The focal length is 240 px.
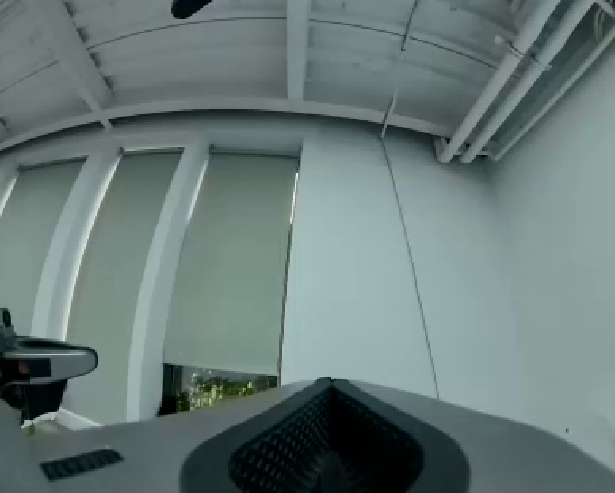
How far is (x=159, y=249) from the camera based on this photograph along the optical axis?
134.6cm

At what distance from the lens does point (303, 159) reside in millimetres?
1623

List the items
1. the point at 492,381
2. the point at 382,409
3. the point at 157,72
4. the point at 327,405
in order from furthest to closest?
the point at 157,72 → the point at 492,381 → the point at 327,405 → the point at 382,409

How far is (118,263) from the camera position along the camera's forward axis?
1.500 m

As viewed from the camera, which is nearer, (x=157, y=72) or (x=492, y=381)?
(x=492, y=381)

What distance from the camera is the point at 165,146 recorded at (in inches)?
72.40

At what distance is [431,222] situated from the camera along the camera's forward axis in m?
1.454

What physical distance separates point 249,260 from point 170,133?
124.3cm

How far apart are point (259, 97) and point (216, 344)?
65.59 inches

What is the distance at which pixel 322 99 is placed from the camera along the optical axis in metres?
1.586

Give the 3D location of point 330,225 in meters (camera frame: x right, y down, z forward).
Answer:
(0.137, -0.126, 1.433)

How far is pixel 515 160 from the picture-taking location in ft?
4.293

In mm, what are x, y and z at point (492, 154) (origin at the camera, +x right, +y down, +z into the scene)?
(1384, -738, 1472)

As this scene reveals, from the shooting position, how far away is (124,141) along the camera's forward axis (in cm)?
179.2

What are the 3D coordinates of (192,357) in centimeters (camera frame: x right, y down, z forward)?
(-70.2, 64.9, 129.2)

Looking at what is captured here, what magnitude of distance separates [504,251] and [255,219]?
179.0 centimetres

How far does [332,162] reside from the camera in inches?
64.03

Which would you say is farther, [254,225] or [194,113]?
[194,113]

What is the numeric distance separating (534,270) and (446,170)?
0.973 m

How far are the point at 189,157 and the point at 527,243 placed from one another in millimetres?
2388

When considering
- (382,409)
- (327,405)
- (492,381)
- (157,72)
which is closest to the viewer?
(382,409)

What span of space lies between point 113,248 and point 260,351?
1334 millimetres

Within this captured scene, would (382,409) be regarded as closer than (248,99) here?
Yes
